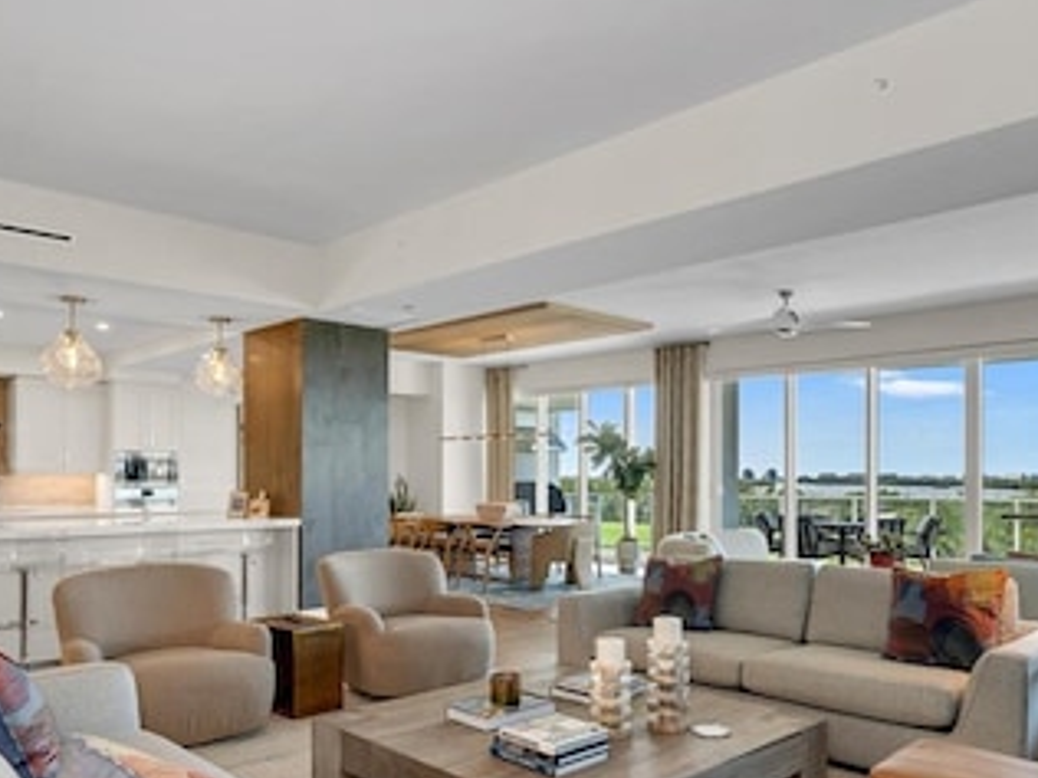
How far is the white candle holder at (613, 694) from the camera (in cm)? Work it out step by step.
Edge pixels: (612, 659), (613, 733)
Physical span ~ 25.4 cm
Apparent span = sqrt((613 - 612)**2 + (733 - 659)**2) = 74 px
Focal length ~ 880 px
Distance from the camera = focal length * physical span / apparent span = 880 * 25.4 / 74 = 302.1 cm
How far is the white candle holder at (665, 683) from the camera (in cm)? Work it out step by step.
Edge pixels: (668, 618), (668, 734)
Physical span ~ 40.7 cm
Apparent span = 734 - 618 = 116 px
Distance from the camera = focal length * physical span / apparent span = 880 * 40.7 / 116 = 308.8 cm
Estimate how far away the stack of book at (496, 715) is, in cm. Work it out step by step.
Edge pixels: (444, 715), (555, 709)
Physical span ~ 39.7 cm
Apparent span = sqrt((555 - 444)**2 + (715 - 709)**2) = 111 px
Distance from the camera = focal length * physical span / apparent span = 880 * 39.7 / 111 = 314.7 cm
